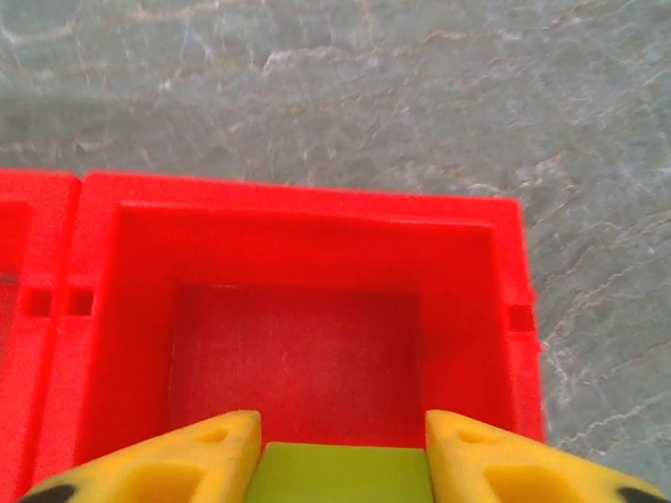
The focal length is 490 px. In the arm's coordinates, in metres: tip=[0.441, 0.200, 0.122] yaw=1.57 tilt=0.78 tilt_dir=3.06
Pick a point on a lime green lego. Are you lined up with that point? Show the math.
Lime green lego: at (323, 499)
Going straight down, the gripper lands at: (346, 435)
Gap right in the picture ≈ -0.005 m
Gap up in the picture ≈ -0.009 m
Picture right, in the arm's axes = (cos(yaw), sin(yaw)) = (cos(1.57), sin(1.57)) = (0.001, 1.000)
Picture up, in the arm's axes = (-sin(yaw), cos(yaw)) = (-1.000, 0.001)
Move = gap right × picture right + gap up × picture up = -0.005 × (0.001, 1.000) + (-0.009) × (-1.000, 0.001) = (0.009, -0.005) m
Goal = tip + move = (0.441, 0.200) + (0.009, -0.005) = (0.450, 0.195) m
Length of the move = √(0.009² + (-0.005)²) = 0.010 m
Lined up (within 0.02 m)? 0.010 < 0.02, so yes
